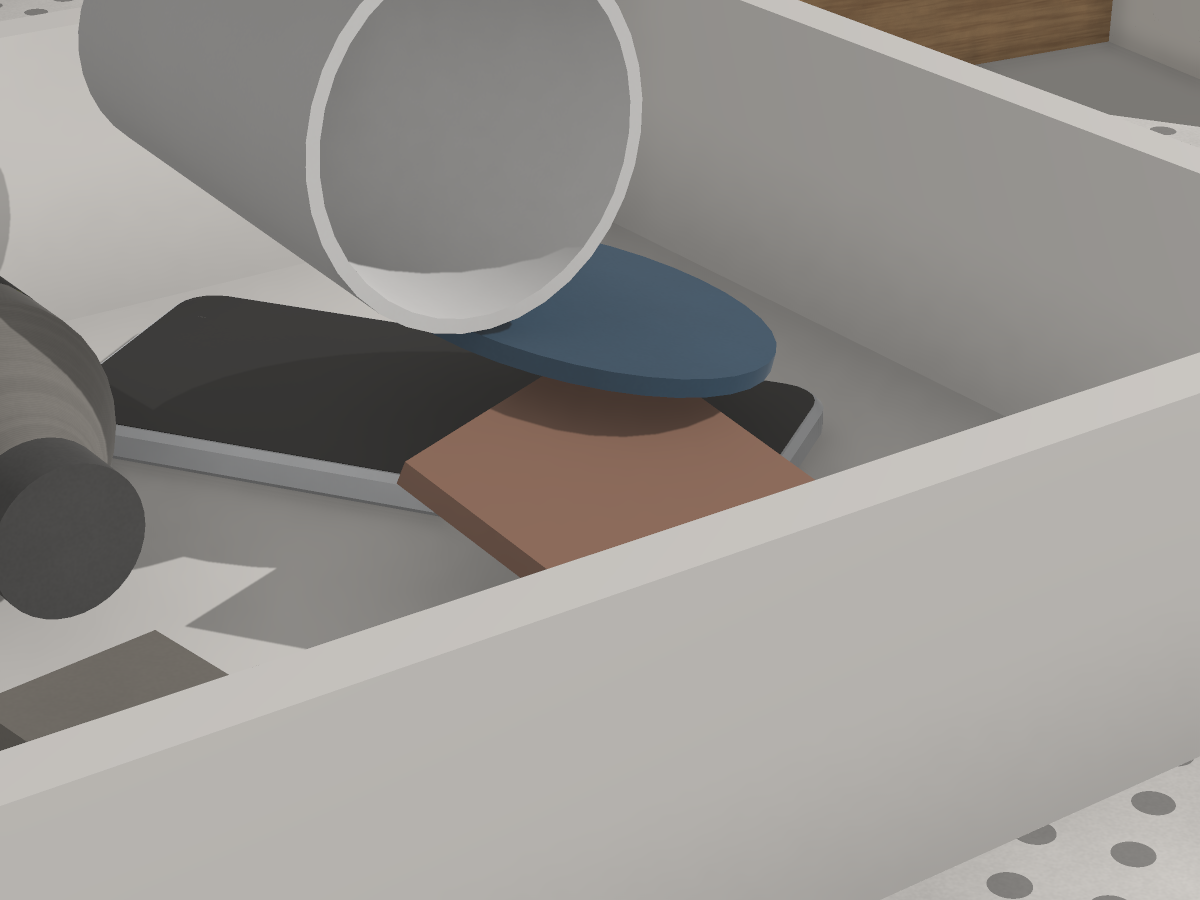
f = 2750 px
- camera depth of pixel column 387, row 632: 380 mm
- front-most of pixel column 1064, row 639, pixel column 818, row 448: pixel column 1064, row 639
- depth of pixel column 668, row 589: 397 mm
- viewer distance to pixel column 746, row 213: 677 mm
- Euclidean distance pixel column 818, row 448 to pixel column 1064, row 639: 150 mm
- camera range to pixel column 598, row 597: 390 mm
